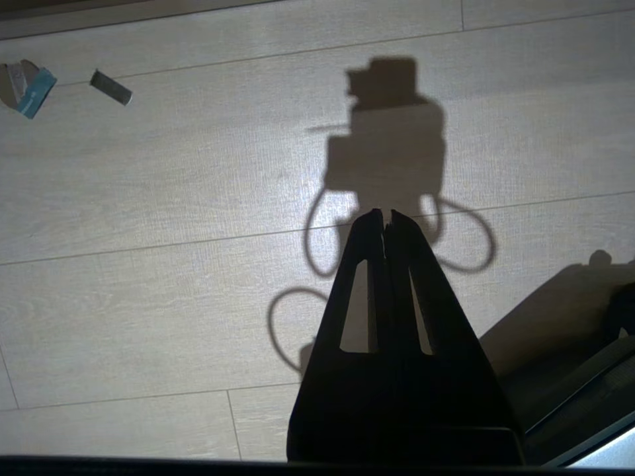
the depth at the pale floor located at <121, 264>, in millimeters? Somewhere near 541 millimeters.
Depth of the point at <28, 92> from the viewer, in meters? Approximately 0.509 meters.
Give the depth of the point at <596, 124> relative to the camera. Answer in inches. Approximately 18.1 inches.
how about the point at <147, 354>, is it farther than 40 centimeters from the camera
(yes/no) yes
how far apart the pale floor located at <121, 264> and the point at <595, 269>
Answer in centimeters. approx 57.3 centimeters
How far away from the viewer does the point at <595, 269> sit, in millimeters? I'd say 491 millimeters.
